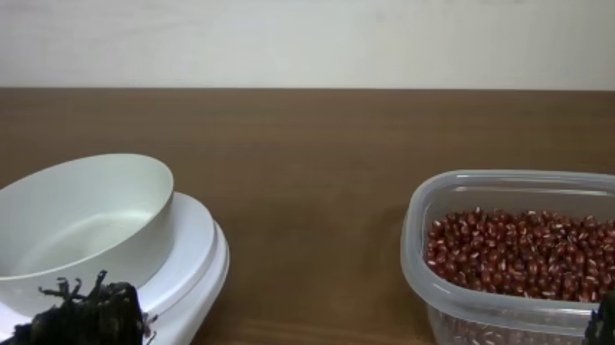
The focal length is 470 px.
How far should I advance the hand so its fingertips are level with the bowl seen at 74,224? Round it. 20 centimetres
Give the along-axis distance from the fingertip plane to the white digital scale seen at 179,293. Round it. 15 centimetres
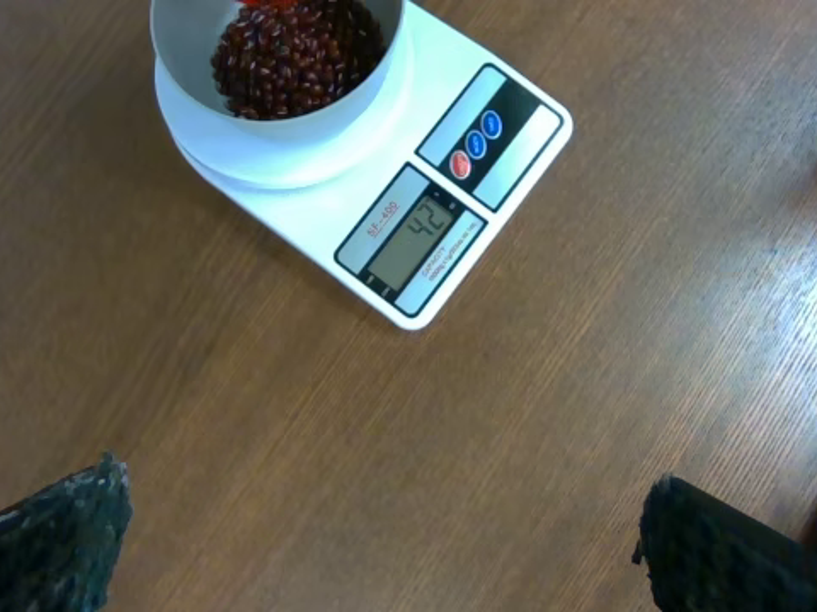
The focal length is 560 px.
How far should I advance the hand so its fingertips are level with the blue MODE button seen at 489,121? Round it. 25 centimetres
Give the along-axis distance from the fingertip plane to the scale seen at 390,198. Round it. 23 centimetres
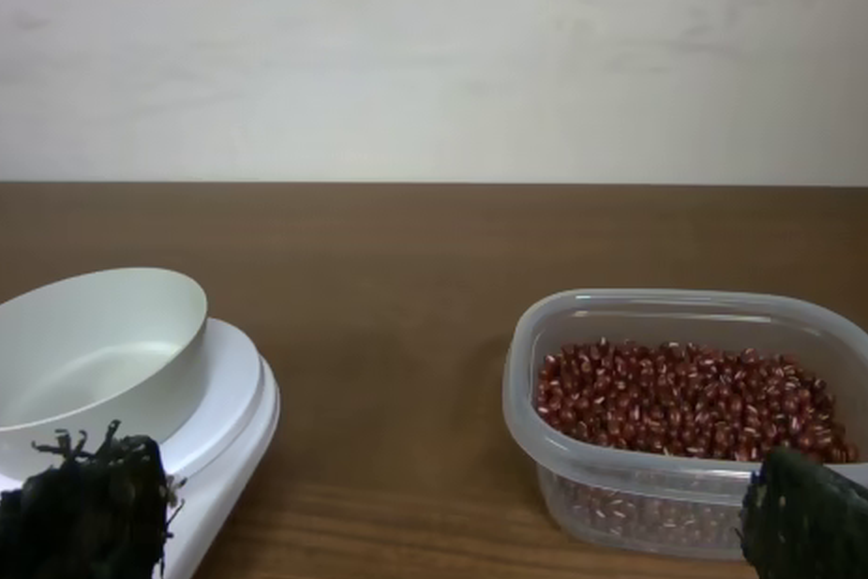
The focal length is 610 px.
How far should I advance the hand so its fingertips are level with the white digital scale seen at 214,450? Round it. 15 centimetres
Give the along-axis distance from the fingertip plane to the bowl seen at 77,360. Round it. 20 centimetres
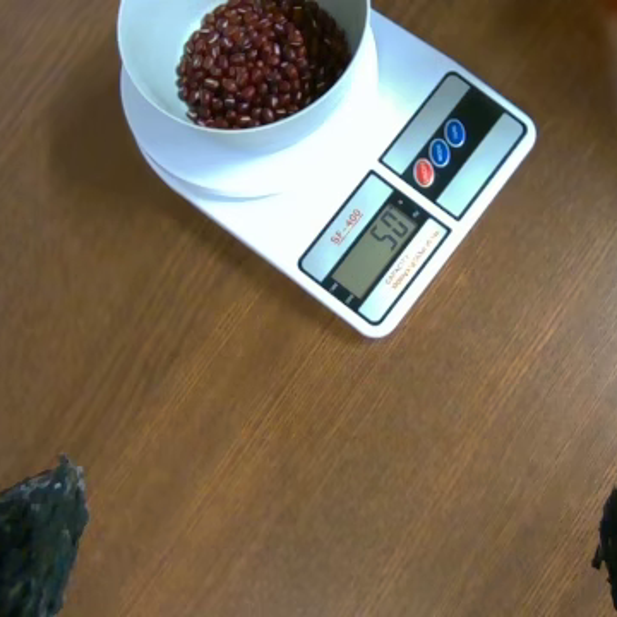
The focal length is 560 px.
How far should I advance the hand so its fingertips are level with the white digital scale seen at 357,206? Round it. 23 centimetres
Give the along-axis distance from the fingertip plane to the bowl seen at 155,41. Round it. 24 centimetres
